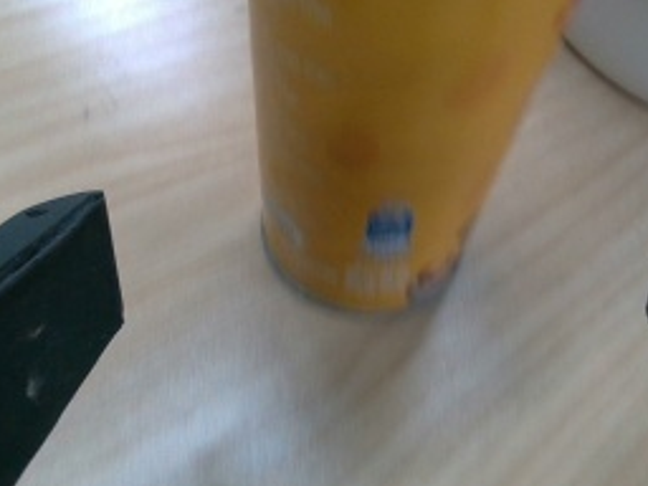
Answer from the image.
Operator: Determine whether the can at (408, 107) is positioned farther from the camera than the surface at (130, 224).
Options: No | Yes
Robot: No
